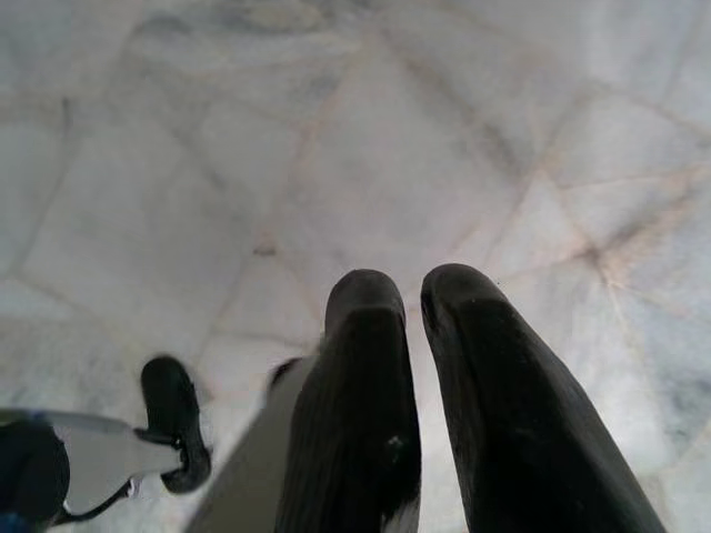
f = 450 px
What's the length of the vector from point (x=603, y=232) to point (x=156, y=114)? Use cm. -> 66.4 centimetres
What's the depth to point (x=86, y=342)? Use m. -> 0.654 metres
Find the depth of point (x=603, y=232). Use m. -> 0.625 metres
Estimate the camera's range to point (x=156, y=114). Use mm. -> 655 millimetres
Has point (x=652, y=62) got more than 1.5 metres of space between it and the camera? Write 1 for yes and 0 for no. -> 0
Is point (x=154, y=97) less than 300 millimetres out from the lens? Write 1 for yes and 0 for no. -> 0
